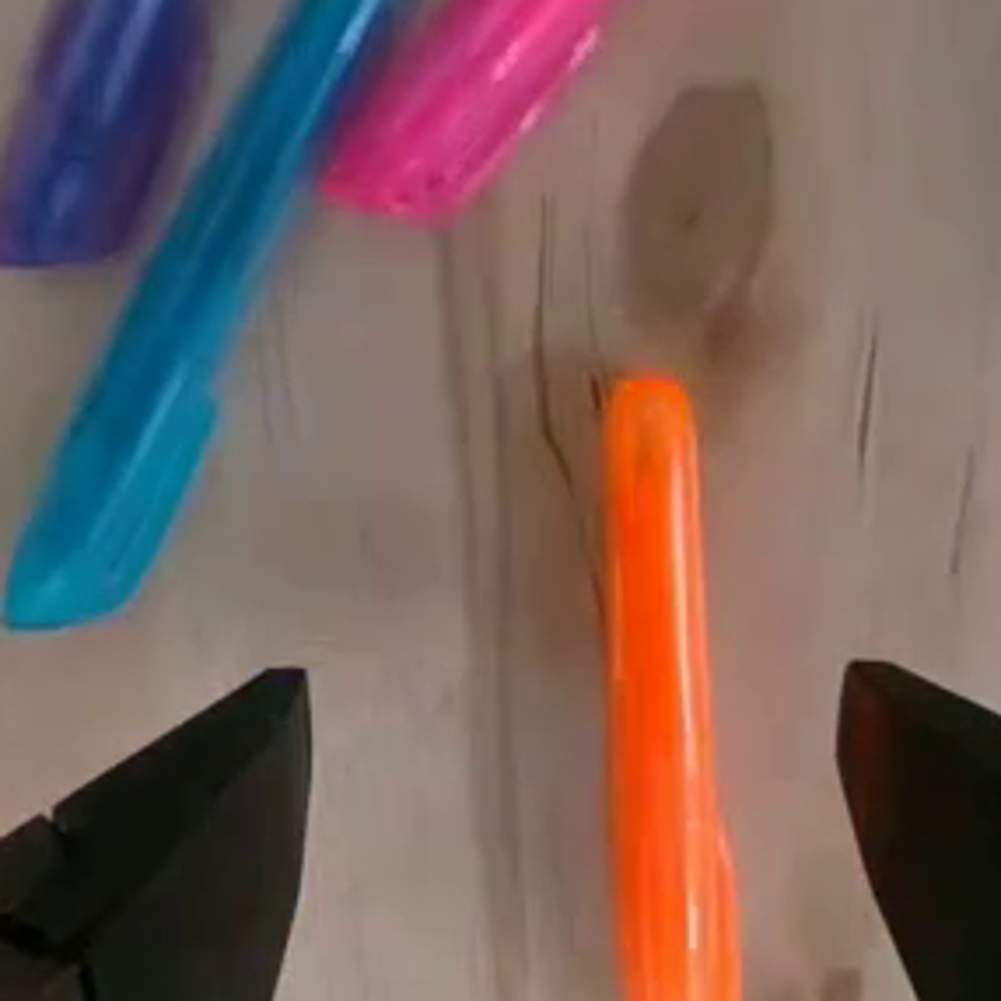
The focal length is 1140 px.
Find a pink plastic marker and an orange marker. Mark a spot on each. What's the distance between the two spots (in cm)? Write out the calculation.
Pink plastic marker: pixel (467, 92), depth ≈ 11.9 cm
Orange marker: pixel (666, 831), depth ≈ 13.5 cm
Offset in the image plane ≈ 8.5 cm
Depth offset = 13.5 − 11.9 = 1.6 cm
Total distance = √(offset in the image plane² + depth offset²) = √(8.5² + 1.6²) = 8.6 cm
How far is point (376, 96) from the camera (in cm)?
12.2
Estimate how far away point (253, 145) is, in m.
0.12
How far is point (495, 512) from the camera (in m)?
0.14
